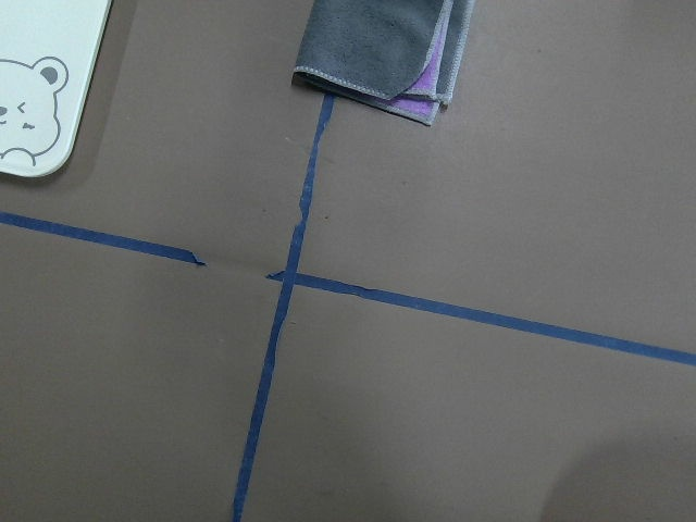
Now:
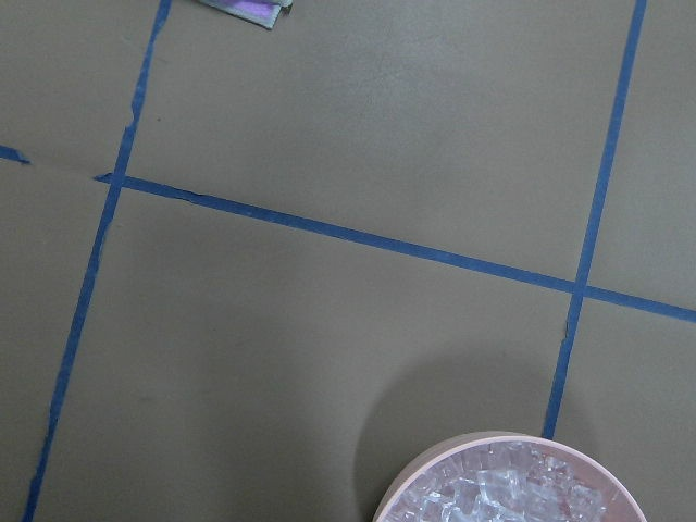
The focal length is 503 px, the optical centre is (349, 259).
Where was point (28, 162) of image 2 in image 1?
[204, 263]
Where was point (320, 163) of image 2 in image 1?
[484, 254]
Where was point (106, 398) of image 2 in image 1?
[286, 493]
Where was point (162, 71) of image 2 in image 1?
[328, 170]
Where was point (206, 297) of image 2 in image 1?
[379, 390]
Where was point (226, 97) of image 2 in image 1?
[391, 193]
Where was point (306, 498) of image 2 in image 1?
out of view
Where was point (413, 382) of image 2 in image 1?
[587, 469]
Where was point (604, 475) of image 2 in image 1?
out of view
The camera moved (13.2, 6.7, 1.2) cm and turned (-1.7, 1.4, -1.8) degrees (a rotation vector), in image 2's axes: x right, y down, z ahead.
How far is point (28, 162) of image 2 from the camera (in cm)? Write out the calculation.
Same point in image 1: (204, 263)
Lens distortion: small
With the camera's turn undone = (204, 263) rotated by (1.7, -1.4, 1.8) degrees = (191, 243)
Disparity in x = 191 - 28 = 163 px
Pixels from centre = 191 - 349 = -158 px
Depth = (focal length × move right - pixels from centre × move ahead) / disparity = (503 × 13.2 - (-158) × 1.2) / 163 = (6639.6 - (-189.6)) / 163 = 6829.2 / 163 = 41.9 cm
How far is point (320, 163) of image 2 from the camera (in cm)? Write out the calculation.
Same point in image 1: (484, 254)
Lens distortion: small
With the camera's turn undone = (484, 254) rotated by (1.7, -1.4, 1.8) degrees = (471, 243)
Disparity in x = 471 - 320 = 151 px
Pixels from centre = 471 - 349 = 122 px
Depth = (focal length × move right - pixels from centre × move ahead) / disparity = (503 × 13.2 - 122 × 1.2) / 151 = (6639.6 - 146.4) / 151 = 6493.2 / 151 = 43.0 cm
